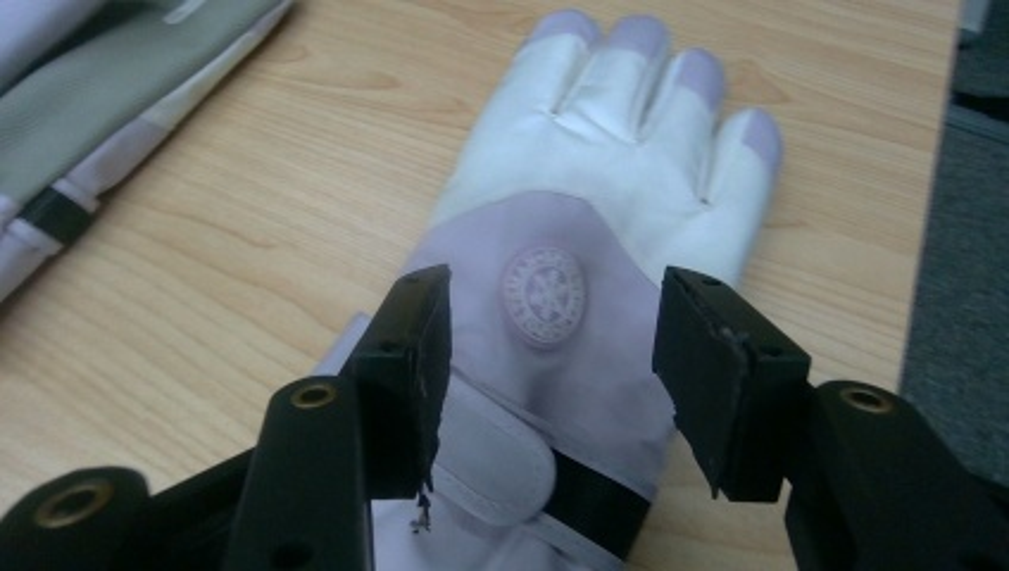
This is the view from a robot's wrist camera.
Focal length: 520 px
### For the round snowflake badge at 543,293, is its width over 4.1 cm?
No

